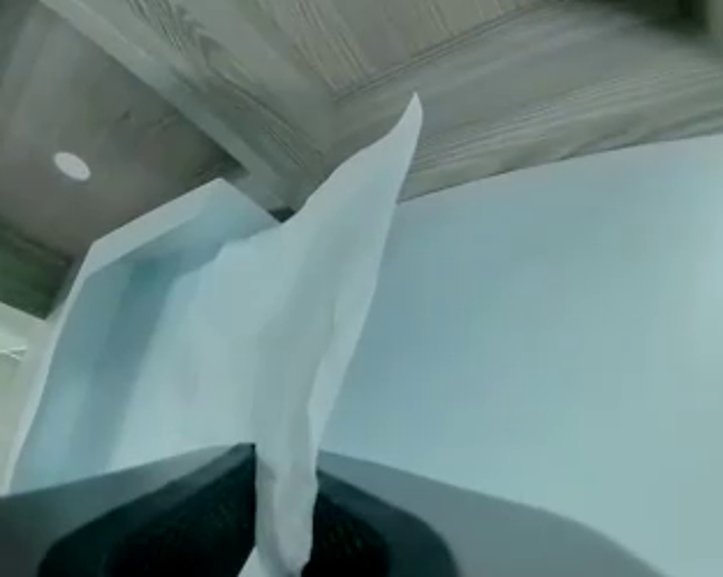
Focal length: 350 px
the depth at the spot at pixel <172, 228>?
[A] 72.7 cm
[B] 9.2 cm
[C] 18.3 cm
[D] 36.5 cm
C
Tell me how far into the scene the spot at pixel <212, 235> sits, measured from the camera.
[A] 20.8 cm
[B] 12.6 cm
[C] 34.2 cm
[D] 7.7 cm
A
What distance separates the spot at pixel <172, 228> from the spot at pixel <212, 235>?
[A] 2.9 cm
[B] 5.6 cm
A
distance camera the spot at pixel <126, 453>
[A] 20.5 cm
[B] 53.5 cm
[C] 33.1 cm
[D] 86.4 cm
A
